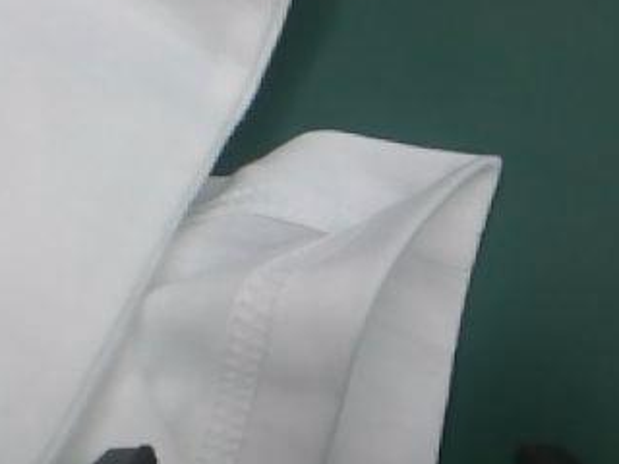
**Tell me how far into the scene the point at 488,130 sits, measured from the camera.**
17.9 centimeters

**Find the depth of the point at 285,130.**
18.7 centimeters

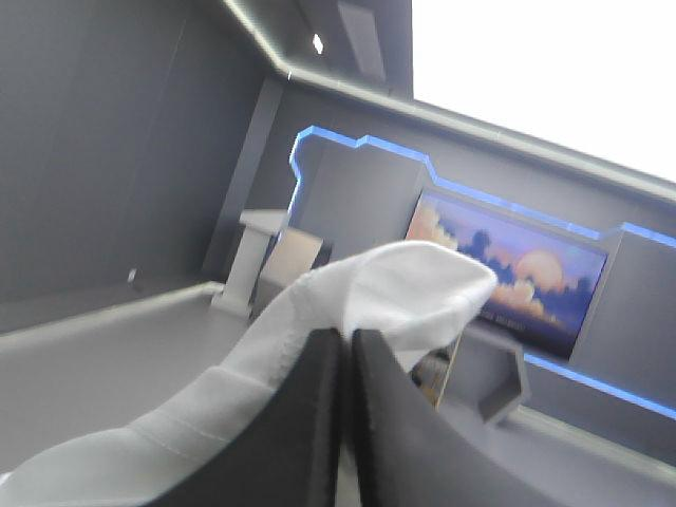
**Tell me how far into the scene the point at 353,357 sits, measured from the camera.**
10.8 centimeters

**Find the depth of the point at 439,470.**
6.7 centimeters

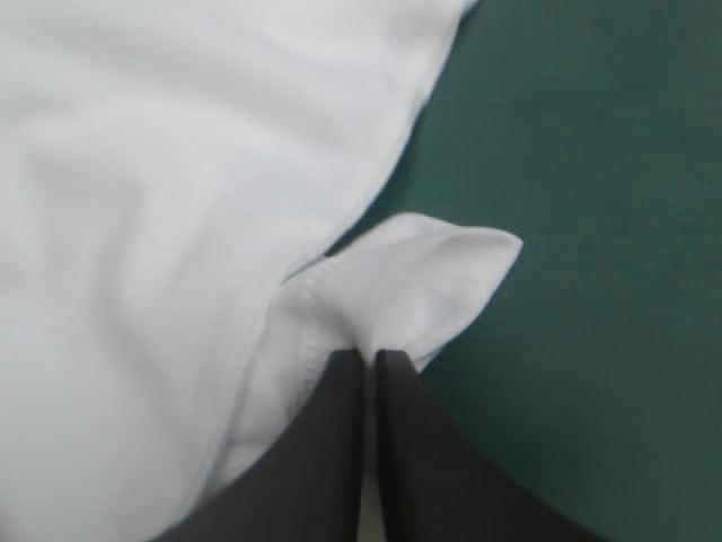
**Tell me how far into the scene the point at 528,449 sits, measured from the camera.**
17.8 centimeters

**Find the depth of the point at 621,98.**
18.8 centimeters

